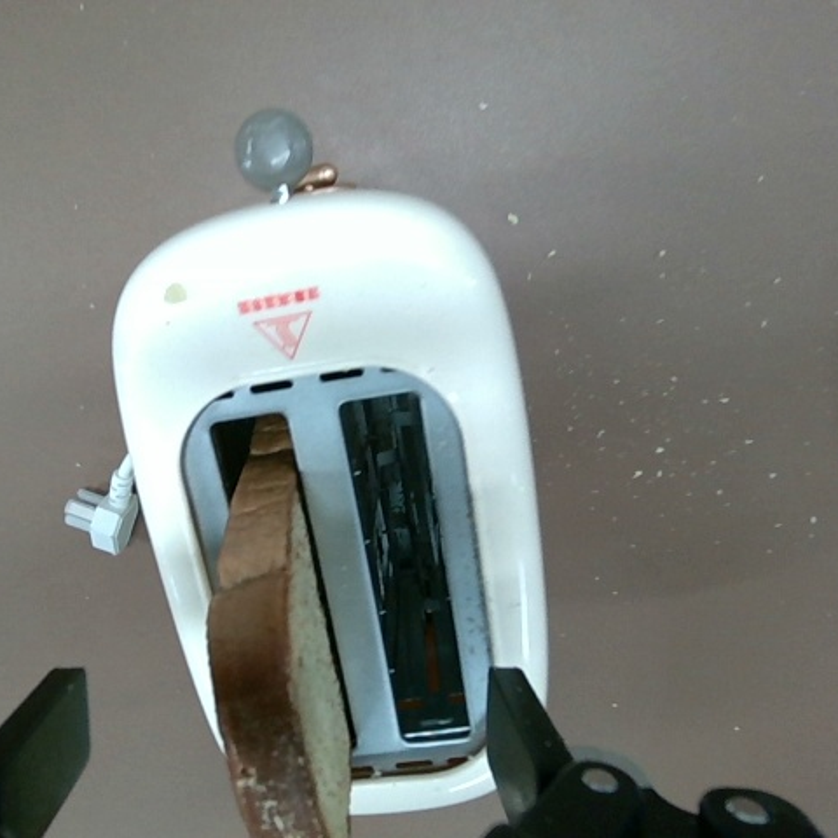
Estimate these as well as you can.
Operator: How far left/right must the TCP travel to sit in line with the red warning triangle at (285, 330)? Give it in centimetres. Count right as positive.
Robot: -0.3
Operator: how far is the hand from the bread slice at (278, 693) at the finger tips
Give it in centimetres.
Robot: 0.7
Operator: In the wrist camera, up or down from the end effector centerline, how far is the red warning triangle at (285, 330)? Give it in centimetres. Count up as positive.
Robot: 8.7
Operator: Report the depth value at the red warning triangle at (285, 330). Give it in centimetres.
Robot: 19.9
